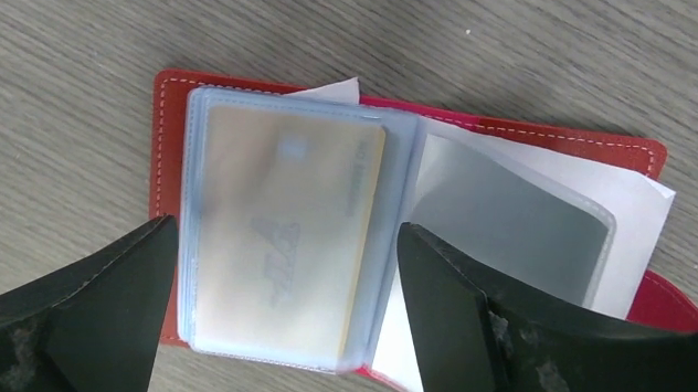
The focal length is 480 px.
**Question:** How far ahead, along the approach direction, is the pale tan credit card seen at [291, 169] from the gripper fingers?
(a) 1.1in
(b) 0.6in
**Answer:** b

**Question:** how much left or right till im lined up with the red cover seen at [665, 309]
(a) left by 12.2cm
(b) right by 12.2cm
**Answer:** b

